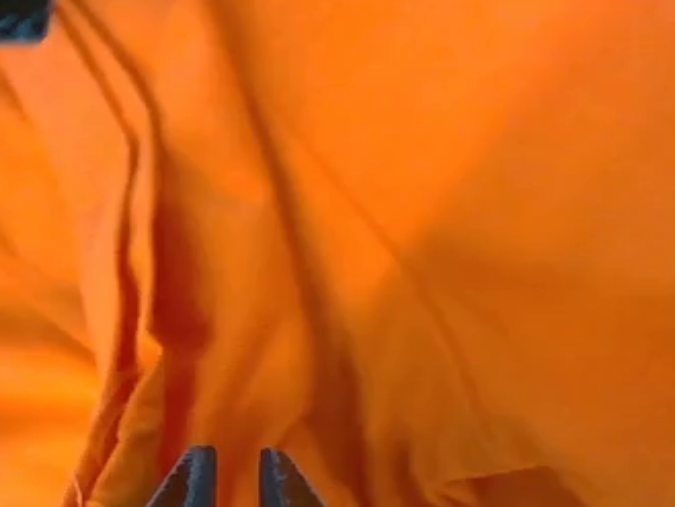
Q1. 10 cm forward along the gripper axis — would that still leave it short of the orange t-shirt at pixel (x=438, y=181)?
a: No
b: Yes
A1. a

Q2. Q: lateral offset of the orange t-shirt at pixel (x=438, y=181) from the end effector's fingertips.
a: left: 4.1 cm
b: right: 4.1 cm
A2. b

